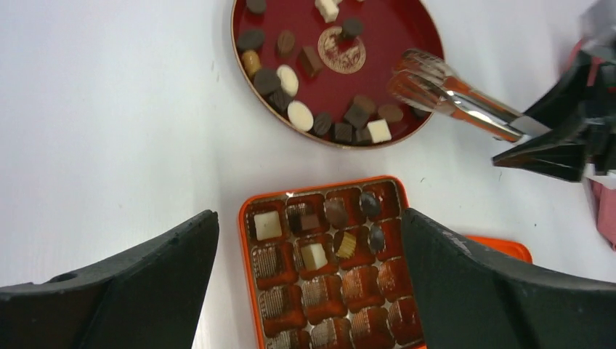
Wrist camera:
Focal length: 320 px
Projected onto the approach axis, the distance from the fingertips to the chocolate at (250,39) comes to 29 cm.
The red plate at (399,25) appears at a camera distance of 47 cm.
To line up with the chocolate at (250,39), the gripper must shift left.
The lateral shift required before the jaws line up with the red plate is 14 cm right.
